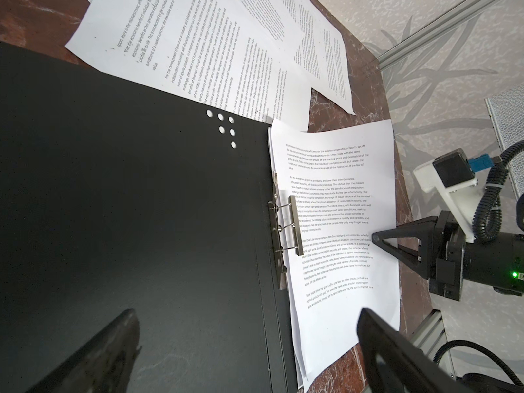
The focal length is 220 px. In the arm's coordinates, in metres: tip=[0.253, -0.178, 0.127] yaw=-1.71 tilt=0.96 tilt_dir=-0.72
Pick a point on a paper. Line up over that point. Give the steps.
Paper: at (334, 168)
Where the gripper would land: (159, 296)
Offset right in the picture ~ 0.252 m
Offset up in the picture ~ 0.163 m
Picture right, in the arm's axes = (cos(yaw), sin(yaw)) = (cos(-1.71), sin(-1.71)) = (-0.139, -0.990)
Picture up, in the arm's axes = (-sin(yaw), cos(yaw)) = (0.990, -0.139)
Move = offset right * picture right + offset up * picture up = 0.252 * (-0.139, -0.990) + 0.163 * (0.990, -0.139) = (0.126, -0.272) m
Target = tip + move = (0.253, -0.178) + (0.126, -0.272) = (0.379, -0.450) m
Length of the move = sqrt(0.126**2 + (-0.272)**2) = 0.300 m
Already lined up (within 0.02 m)? 0.300 >= 0.02, so no
